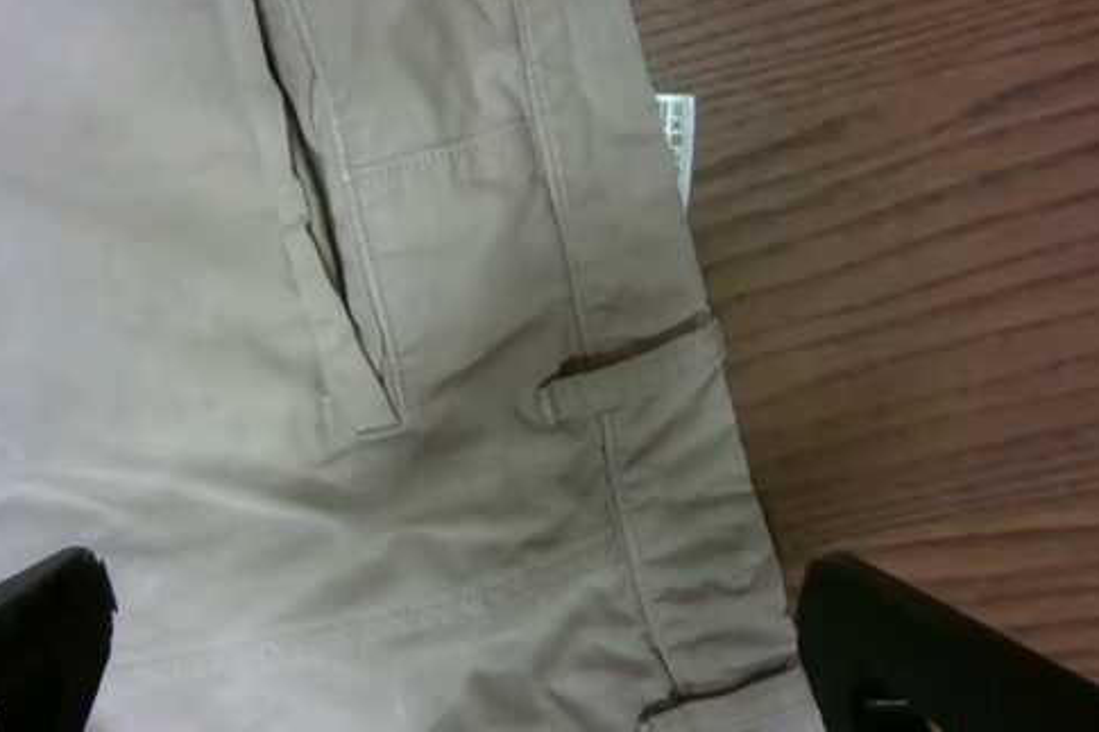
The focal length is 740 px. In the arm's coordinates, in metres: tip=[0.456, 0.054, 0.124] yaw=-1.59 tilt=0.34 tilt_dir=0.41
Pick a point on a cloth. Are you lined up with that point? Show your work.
Cloth: at (220, 300)
Where the gripper would land: (518, 387)
Gap right in the image ≈ -0.094 m
Gap up in the image ≈ 0.024 m
Image right, in the arm's axes = (cos(yaw), sin(yaw)) = (cos(-1.59), sin(-1.59)) = (-0.019, -1.000)
Image up, in the arm's axes = (-sin(yaw), cos(yaw)) = (1.000, -0.019)
Move = gap right × image right + gap up × image up = -0.094 × (-0.019, -1.000) + 0.024 × (1.000, -0.019) = (0.026, 0.094) m
Goal = tip + move = (0.456, 0.054) + (0.026, 0.094) = (0.482, 0.148) m
Length of the move = √(0.026² + 0.094²) = 0.098 m
Lined up (within 0.02 m)? 0.098 ≥ 0.02, so no
